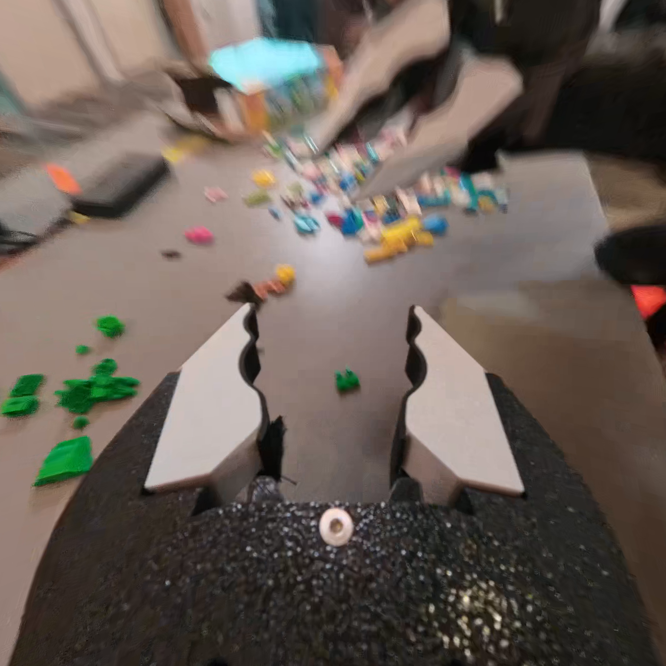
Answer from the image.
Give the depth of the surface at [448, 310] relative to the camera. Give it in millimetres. 242 millimeters.
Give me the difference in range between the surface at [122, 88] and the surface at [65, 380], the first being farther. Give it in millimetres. 2879 millimeters.
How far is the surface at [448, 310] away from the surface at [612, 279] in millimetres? 164 millimeters.
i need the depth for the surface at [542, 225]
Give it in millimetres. 312 millimeters.
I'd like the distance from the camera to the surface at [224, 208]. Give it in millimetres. 344 millimeters.
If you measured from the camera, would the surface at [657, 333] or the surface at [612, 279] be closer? The surface at [612, 279].
